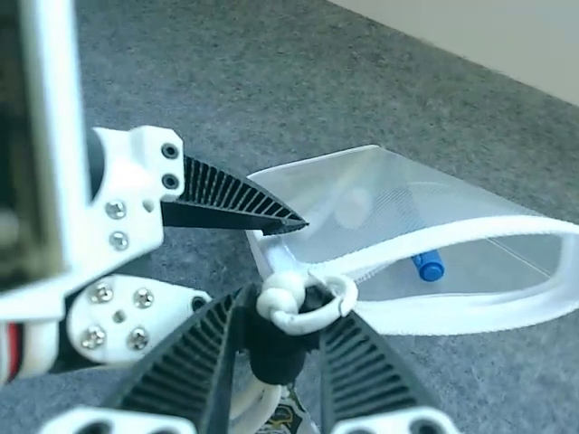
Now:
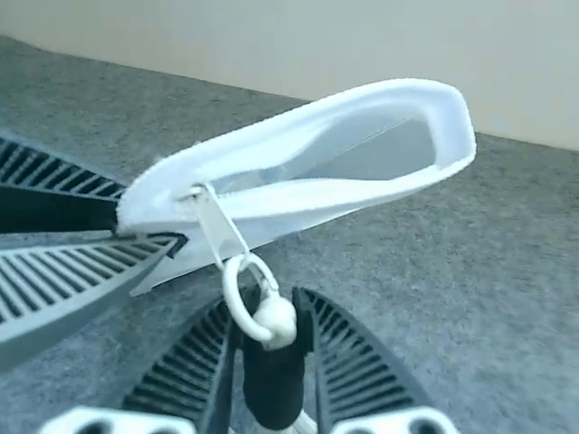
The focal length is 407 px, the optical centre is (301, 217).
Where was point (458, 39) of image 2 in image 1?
out of view
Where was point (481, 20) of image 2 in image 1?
out of view
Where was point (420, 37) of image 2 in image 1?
out of view
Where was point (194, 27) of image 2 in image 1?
out of view
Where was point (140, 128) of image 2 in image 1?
[274, 53]
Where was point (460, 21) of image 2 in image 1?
out of view
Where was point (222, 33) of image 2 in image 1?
out of view
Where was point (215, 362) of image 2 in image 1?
on the gripper
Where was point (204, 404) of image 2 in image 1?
on the gripper
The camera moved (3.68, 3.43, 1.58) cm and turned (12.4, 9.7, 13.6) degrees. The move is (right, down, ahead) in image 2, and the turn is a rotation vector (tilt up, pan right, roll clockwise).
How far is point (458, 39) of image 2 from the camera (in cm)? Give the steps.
Match in image 1: out of view, so can't triangulate
Depth ≈ 41.0 cm
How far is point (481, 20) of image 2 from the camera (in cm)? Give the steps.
Match in image 1: out of view, so can't triangulate
Depth ≈ 39.4 cm
